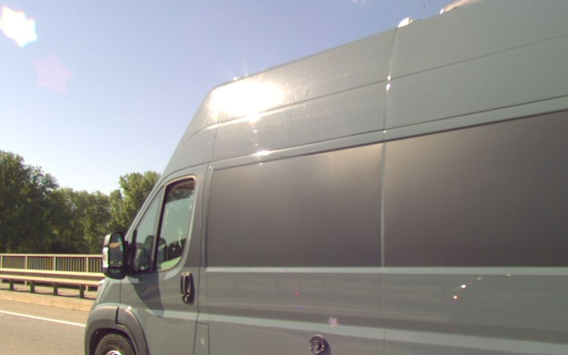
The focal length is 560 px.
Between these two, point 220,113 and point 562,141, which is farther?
point 220,113

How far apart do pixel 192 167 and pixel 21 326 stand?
764 centimetres

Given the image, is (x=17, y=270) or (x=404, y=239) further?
(x=17, y=270)

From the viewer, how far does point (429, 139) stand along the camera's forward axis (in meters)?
2.84

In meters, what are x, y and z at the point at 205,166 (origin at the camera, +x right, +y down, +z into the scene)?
(-0.56, -0.07, 4.01)

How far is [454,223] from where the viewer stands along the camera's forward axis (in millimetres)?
2641

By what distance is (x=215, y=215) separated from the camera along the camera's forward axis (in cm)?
370

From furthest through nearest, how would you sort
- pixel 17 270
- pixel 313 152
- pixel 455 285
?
pixel 17 270 → pixel 313 152 → pixel 455 285

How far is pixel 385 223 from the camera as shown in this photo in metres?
2.94

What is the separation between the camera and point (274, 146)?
3.56m

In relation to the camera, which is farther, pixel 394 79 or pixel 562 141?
pixel 394 79

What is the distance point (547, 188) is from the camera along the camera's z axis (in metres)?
2.42

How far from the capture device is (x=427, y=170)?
9.19 feet

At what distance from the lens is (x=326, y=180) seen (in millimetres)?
3282

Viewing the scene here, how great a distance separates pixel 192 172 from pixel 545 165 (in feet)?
8.04

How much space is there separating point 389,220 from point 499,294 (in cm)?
69

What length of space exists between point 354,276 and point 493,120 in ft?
3.37

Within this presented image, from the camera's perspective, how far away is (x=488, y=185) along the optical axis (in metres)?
2.58

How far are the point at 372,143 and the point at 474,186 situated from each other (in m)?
0.65

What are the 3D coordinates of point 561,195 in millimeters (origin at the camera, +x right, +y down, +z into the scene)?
(1187, 76, 2401)

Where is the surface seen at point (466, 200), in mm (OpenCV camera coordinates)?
(866, 107, 2656)

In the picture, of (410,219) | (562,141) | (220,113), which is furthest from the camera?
(220,113)

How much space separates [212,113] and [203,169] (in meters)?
0.39
